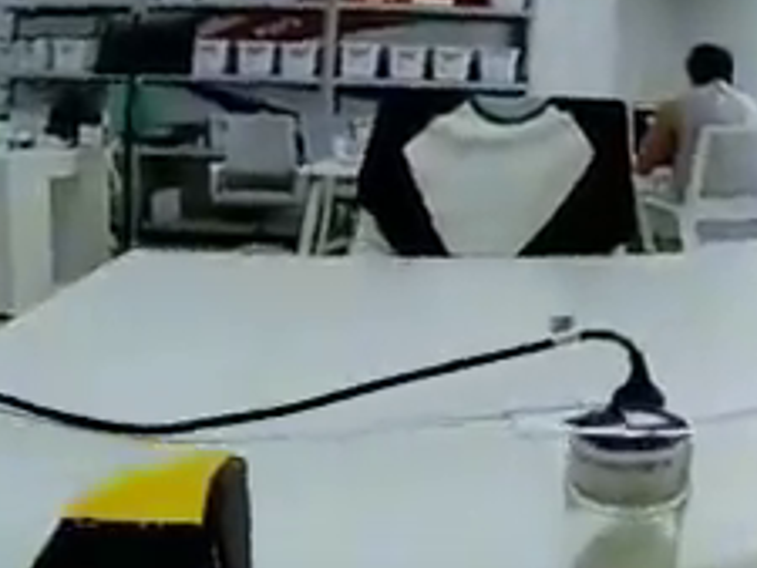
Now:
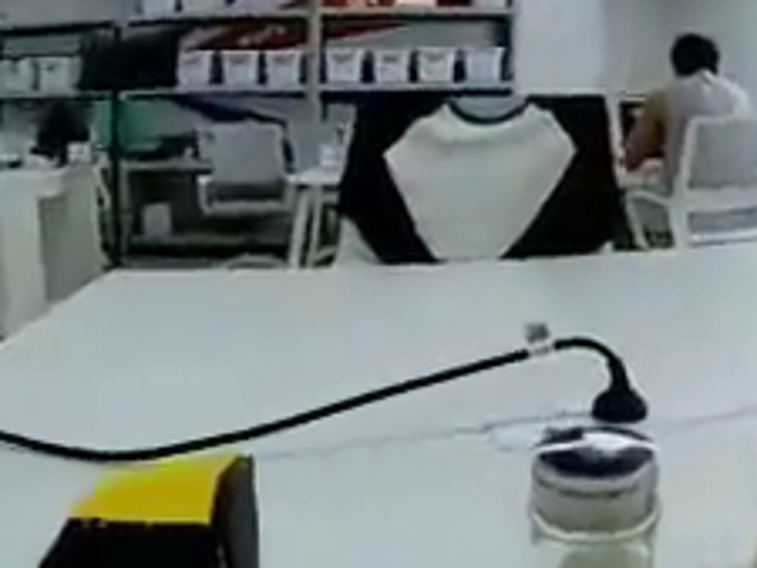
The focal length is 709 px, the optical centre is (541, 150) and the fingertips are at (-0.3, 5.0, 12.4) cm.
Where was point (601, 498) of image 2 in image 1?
[637, 470]
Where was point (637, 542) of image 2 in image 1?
[667, 518]
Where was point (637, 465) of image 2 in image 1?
[672, 441]
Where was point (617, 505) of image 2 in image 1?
[651, 479]
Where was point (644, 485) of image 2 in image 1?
[678, 461]
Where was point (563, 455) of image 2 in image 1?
[597, 434]
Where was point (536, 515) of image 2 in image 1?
[571, 487]
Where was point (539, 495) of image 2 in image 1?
[576, 468]
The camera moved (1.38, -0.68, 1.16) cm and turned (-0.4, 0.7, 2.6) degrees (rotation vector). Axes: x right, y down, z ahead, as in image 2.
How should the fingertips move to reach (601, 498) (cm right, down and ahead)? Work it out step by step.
In image 1: (637, 470)
Lens distortion: too large to triangulate
Estimated depth ≈ 20.6 cm
Right of the camera ≈ 1.9 cm
Down from the camera ≈ 11.1 cm
From the fingertips = (right, down, depth) − fingertips = (1.9, 11.1, 20.6) − (-0.3, 5.0, 12.4) = (2.2, 6.1, 8.2) cm
Between the fingers? no
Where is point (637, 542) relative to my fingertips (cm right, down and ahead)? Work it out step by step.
In image 1: (667, 518)
Lens distortion: too large to triangulate
Estimated depth ≈ 20.9 cm
Right of the camera ≈ 3.2 cm
Down from the camera ≈ 13.1 cm
From the fingertips = (right, down, depth) − fingertips = (3.2, 13.1, 20.9) − (-0.3, 5.0, 12.4) = (3.5, 8.1, 8.5) cm
Between the fingers? no
